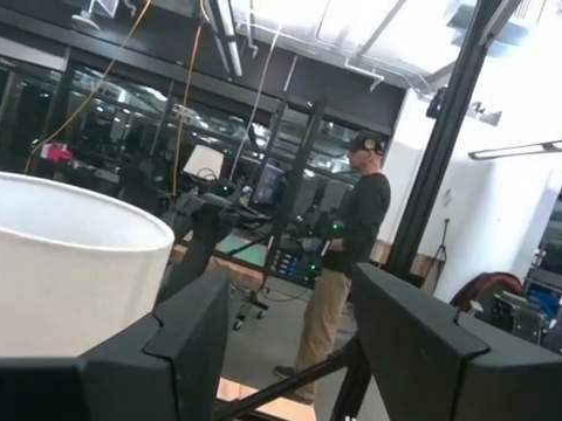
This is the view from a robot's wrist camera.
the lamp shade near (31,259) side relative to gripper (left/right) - left
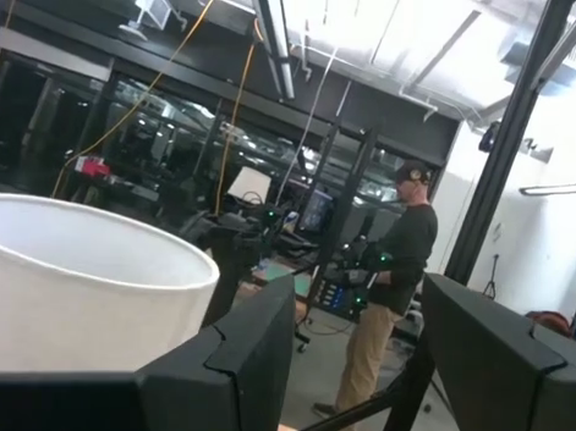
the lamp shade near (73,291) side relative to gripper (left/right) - left
